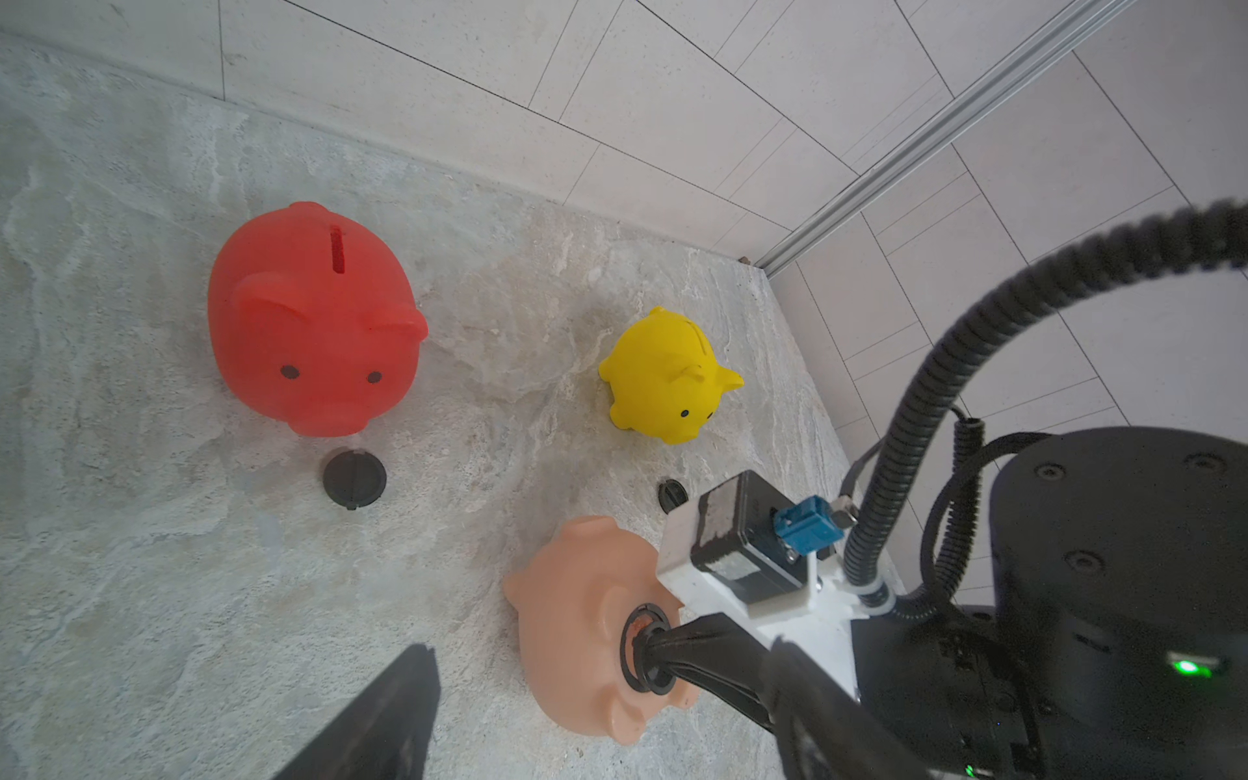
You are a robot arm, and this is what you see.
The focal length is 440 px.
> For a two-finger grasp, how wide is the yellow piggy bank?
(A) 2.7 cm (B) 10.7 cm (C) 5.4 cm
B
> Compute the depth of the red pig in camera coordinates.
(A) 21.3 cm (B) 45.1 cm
A
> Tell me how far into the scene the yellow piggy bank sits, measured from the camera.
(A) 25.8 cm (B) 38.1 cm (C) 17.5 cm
B
